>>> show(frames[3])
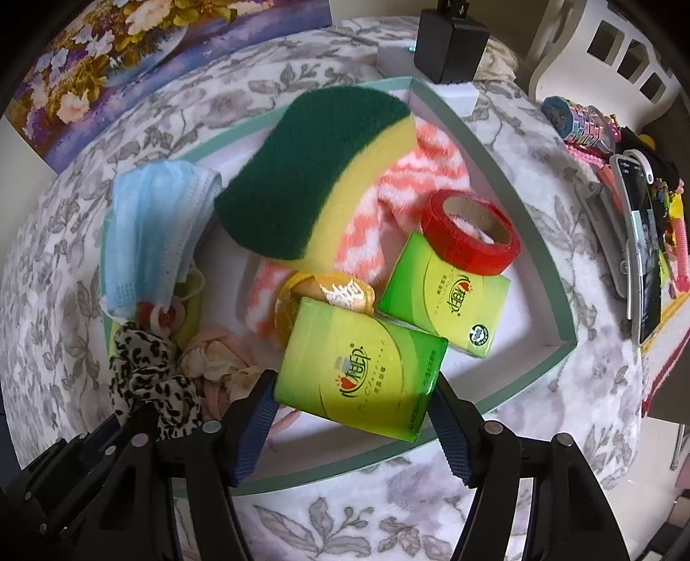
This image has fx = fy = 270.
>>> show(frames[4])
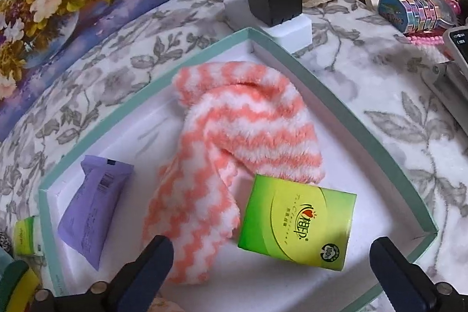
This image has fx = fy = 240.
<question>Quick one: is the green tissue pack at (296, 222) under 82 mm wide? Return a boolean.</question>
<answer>true</answer>
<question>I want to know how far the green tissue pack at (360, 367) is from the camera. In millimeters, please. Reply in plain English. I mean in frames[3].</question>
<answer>101 mm, roughly.</answer>
